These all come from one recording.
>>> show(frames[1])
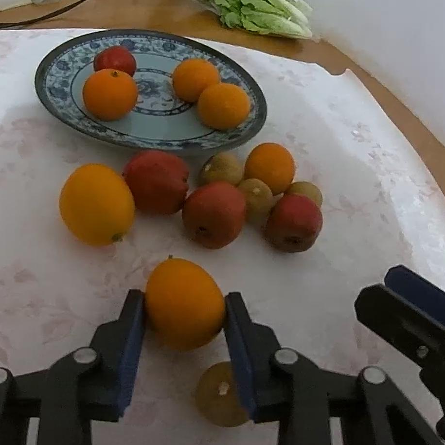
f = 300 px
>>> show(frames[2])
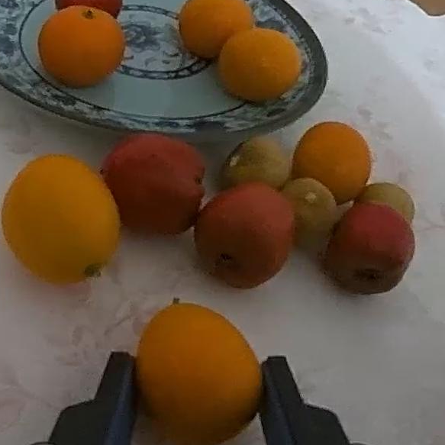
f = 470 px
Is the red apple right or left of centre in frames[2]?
right
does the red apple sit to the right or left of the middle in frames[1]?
right
